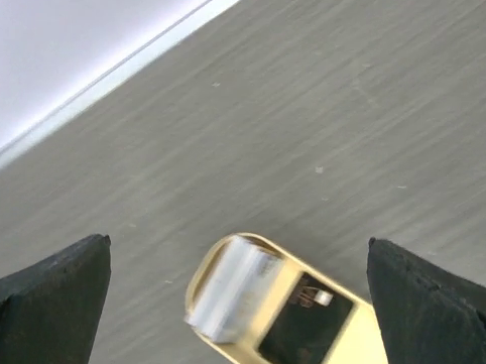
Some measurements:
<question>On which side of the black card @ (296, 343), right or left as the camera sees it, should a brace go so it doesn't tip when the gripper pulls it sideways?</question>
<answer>left</answer>
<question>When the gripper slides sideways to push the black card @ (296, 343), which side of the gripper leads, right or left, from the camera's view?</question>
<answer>right</answer>
